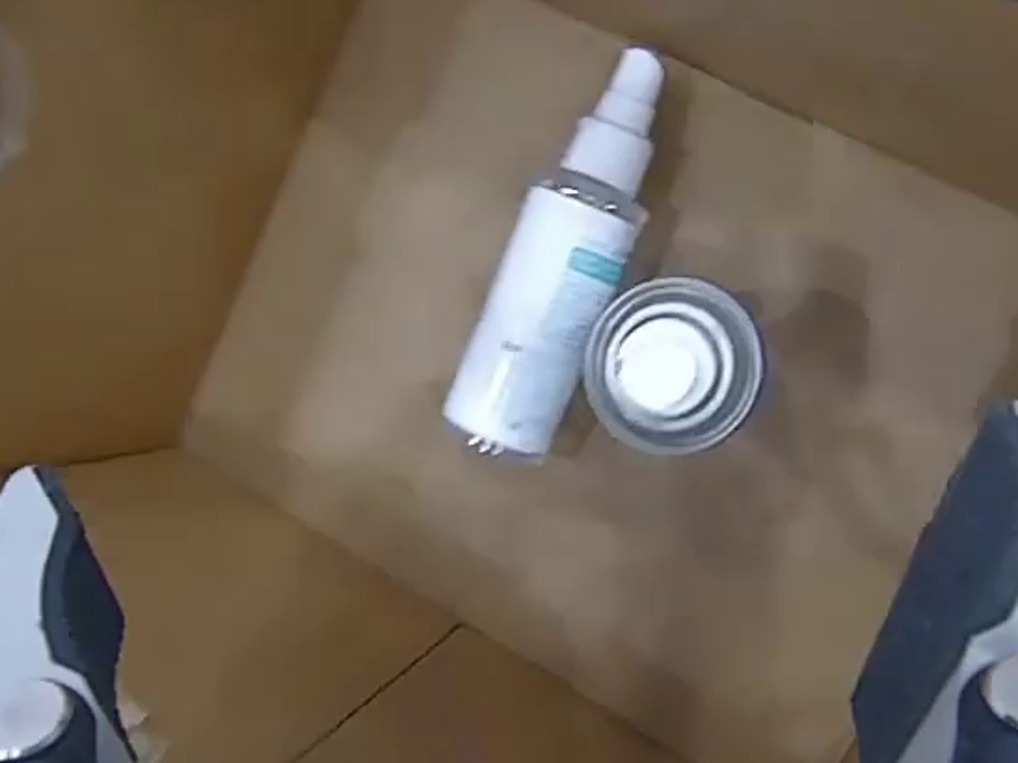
(1) If you stood in front of the camera facing into its lens, which hand would be on the side of the blue aerosol can located at (674, 360): right or left?
Solution: Left
(2) After a top-bottom mirror of this image, would the blue aerosol can located at (674, 360) sit in the left or right half?
Solution: Right
